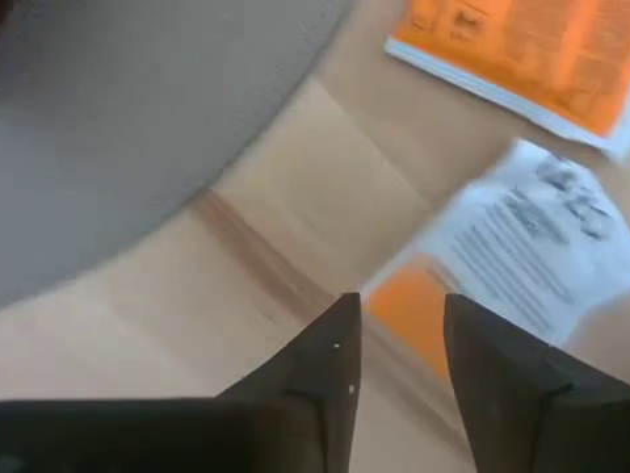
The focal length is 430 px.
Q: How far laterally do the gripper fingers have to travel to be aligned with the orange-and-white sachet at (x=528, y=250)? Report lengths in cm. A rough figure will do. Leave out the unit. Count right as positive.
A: 4
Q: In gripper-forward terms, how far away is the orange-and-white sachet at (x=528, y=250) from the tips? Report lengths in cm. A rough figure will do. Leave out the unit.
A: 3
